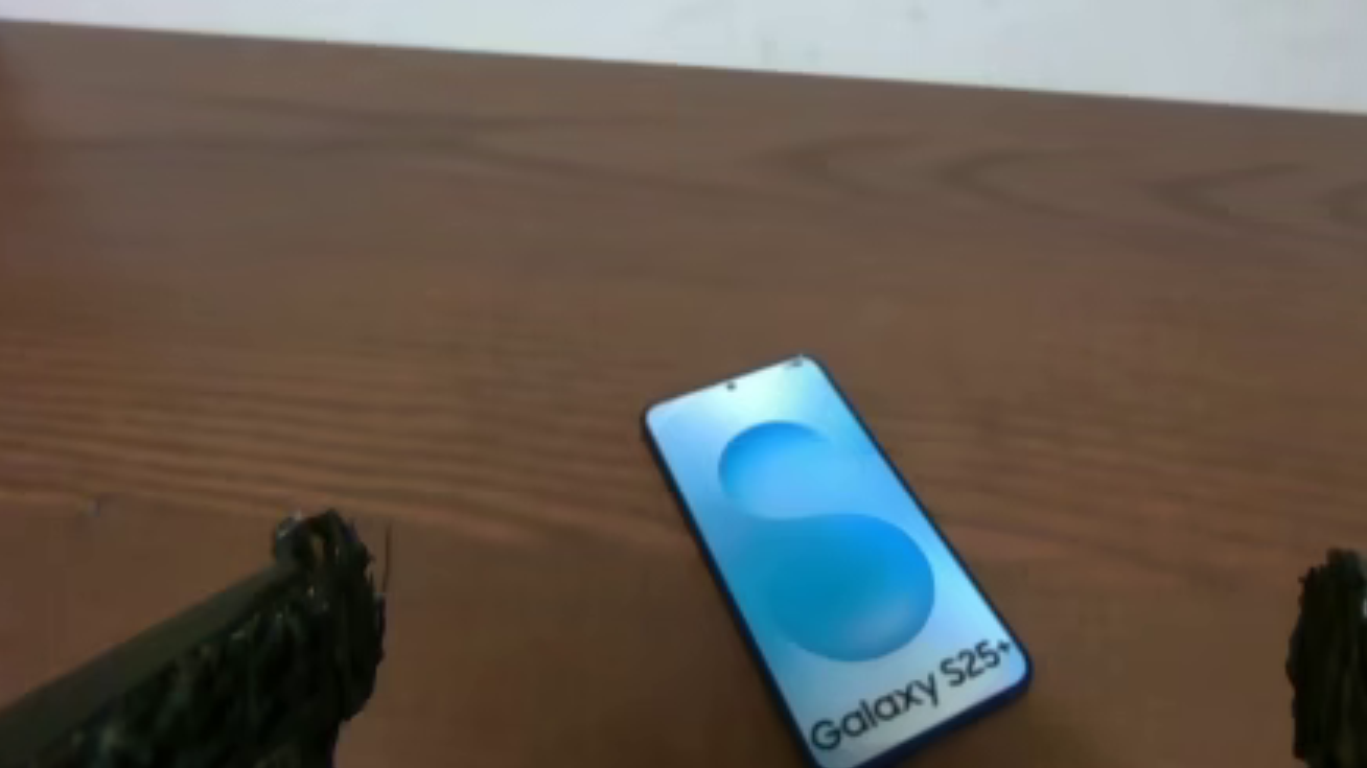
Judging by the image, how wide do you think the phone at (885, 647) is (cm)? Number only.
7
